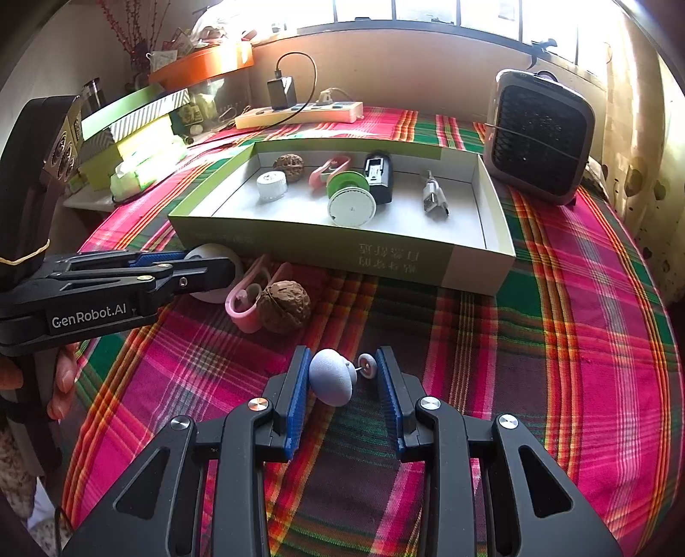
**The box at [465, 250] is how far from the camera in cm?**
12.6

**In this picture, how far from the camera is the walnut at [284, 304] in cm?**
12.3

**Before I do anything, I need to know how wide the walnut at [284, 304] is. Measure in cm.**
2.7

